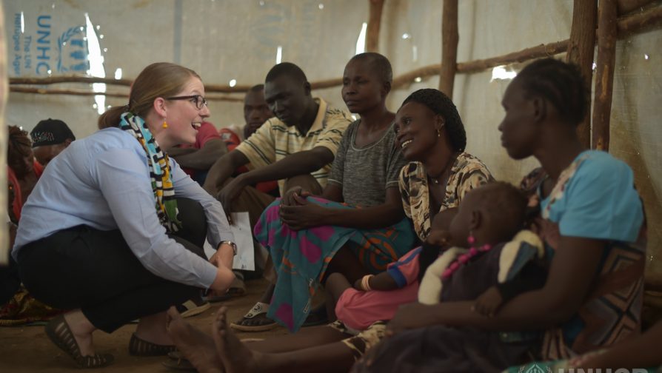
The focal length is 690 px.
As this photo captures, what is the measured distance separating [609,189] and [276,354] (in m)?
1.14

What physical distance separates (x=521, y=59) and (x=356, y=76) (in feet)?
3.17

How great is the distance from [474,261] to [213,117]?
5115mm

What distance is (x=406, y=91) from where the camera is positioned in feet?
18.6

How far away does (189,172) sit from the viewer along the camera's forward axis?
4.61m

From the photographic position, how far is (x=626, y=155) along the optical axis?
2947 millimetres

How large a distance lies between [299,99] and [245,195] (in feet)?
2.12

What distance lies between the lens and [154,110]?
2.83 m

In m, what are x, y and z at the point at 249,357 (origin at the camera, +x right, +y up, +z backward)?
(-0.25, -0.53, -2.15)

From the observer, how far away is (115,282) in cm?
269

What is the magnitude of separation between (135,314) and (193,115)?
843 millimetres

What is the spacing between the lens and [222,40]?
6.53 meters

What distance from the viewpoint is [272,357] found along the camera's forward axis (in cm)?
220

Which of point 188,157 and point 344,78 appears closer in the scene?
point 344,78

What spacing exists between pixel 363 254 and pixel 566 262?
1455 mm

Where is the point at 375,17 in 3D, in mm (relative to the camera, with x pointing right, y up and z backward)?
(395, 1493, -6121)

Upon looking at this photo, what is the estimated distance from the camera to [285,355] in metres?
2.21

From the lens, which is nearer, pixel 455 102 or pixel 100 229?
pixel 100 229

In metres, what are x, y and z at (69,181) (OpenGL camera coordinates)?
(-1.00, 0.02, -2.66)

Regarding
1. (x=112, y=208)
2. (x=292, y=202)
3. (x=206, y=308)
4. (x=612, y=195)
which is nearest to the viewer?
(x=612, y=195)

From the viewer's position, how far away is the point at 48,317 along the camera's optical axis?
3.46 meters

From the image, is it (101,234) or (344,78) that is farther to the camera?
(344,78)

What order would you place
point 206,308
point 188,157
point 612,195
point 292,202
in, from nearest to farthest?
1. point 612,195
2. point 292,202
3. point 206,308
4. point 188,157
